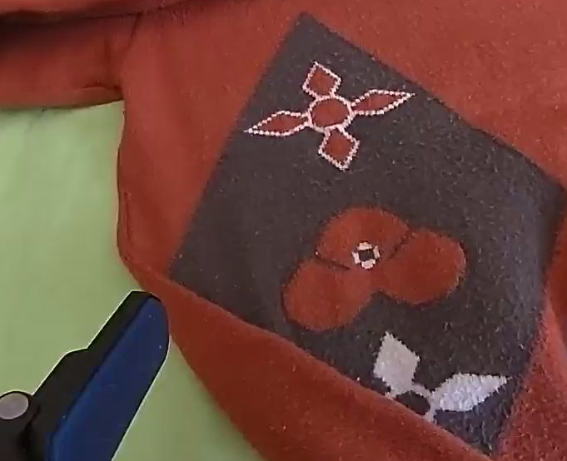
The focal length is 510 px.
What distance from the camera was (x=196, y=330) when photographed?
0.649 feet

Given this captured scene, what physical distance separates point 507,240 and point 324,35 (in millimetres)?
134

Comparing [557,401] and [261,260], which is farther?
[261,260]

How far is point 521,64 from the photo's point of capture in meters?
0.218

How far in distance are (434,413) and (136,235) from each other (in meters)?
0.145

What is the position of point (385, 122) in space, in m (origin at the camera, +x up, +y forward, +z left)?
(0.047, 0.221, -0.044)

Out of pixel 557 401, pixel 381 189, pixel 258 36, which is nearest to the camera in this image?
pixel 557 401

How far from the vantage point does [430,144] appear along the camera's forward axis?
212 mm

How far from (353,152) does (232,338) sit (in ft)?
0.305

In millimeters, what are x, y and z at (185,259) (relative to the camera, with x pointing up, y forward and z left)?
(-13, 218, 42)

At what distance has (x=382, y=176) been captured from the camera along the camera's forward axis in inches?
8.33

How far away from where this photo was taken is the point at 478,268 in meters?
0.189

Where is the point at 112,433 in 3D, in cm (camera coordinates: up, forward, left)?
(-3.9, 9.0, 3.3)

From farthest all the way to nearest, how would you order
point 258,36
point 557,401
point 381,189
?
point 258,36, point 381,189, point 557,401

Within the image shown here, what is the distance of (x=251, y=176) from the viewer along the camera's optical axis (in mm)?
224

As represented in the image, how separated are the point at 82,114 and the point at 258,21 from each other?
107 millimetres

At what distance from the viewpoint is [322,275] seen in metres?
0.204

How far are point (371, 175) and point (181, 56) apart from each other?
0.119 m

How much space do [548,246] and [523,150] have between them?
45mm

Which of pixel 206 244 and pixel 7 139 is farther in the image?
pixel 7 139

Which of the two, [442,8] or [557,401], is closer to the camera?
[557,401]

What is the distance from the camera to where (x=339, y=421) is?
0.555 ft

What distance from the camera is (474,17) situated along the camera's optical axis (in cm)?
23.1
